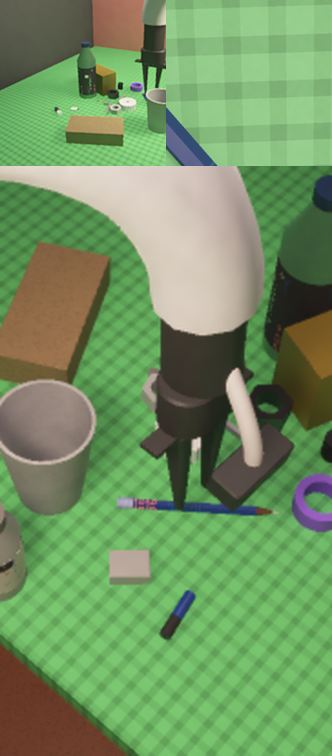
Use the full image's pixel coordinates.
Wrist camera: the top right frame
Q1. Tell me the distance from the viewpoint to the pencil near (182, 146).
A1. Estimated at 10 cm.

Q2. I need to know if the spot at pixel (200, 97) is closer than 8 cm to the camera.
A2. no

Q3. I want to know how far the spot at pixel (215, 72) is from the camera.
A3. Looks like 11 cm.

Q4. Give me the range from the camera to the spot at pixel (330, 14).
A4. The camera is 11 cm from the spot at pixel (330, 14).

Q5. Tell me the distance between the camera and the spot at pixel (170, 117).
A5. 11 cm or so.

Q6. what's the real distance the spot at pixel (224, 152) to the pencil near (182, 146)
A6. Close to 2 cm.

